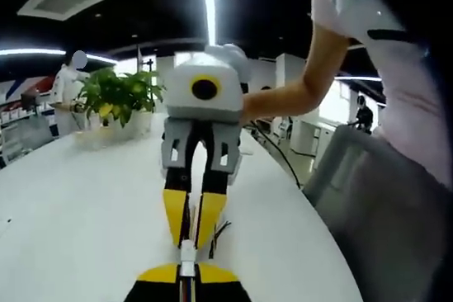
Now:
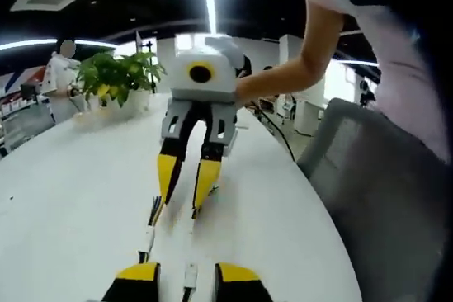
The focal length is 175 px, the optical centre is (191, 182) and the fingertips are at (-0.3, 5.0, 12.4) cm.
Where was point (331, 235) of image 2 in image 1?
[335, 257]
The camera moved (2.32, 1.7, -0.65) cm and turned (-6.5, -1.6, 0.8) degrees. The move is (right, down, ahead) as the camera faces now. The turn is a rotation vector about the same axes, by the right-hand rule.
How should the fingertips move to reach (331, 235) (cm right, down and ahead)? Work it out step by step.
Match in image 1: (335, 257)
Lens distortion: too large to triangulate
Depth by eye ≈ 16.3 cm
Right of the camera ≈ 18.0 cm
Down from the camera ≈ 6.8 cm
Offset = (right, down, depth) − fingertips = (18.0, 6.8, 16.3) − (-0.3, 5.0, 12.4) = (18.3, 1.8, 3.9) cm
Between the fingers? no
